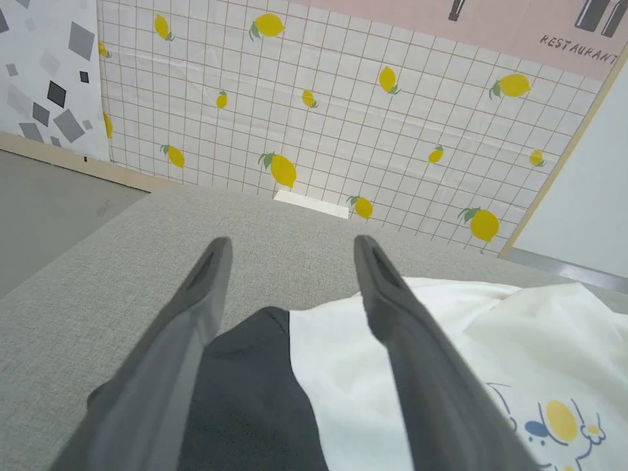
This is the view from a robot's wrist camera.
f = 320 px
Check whether the distance from the camera to the spot at <383, 168> is below 60 inches. True or false?
true

Check whether the distance from the camera to the spot at <280, 347> is below 5 inches. True or false?
false

Check whether the distance from the camera to the spot at <235, 99> is below 20 inches. True or false?
false

Check whether the distance from the camera to the spot at <307, 316> is below 5 inches. True or false?
false

Check whether the distance from the camera to the spot at <66, 405> is below 10 inches. True or false?
true

Check whether the distance from the camera to the spot at <11, 25> is below 20 inches. True or false?
false

please estimate depth for the spot at <297, 84>
32.5 inches

